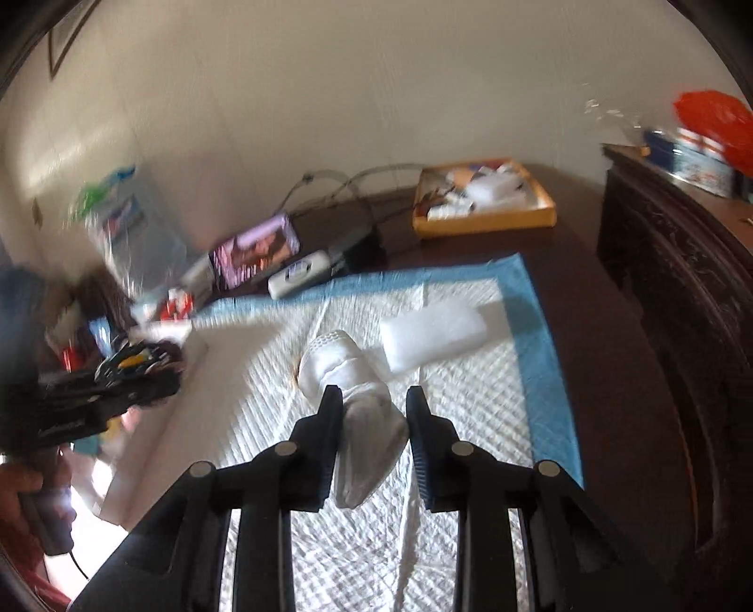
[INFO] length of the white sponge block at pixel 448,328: 90 millimetres
